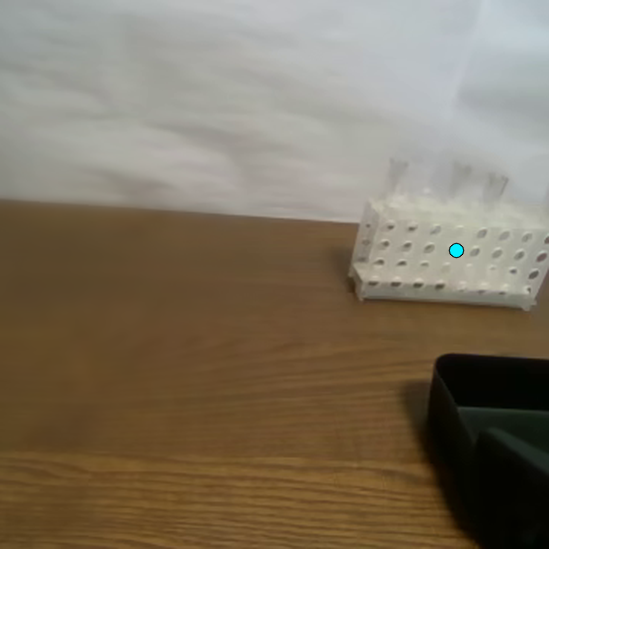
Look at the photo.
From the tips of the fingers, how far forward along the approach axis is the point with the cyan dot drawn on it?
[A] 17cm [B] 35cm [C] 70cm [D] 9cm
B
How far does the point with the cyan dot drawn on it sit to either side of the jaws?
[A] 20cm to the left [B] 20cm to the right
B
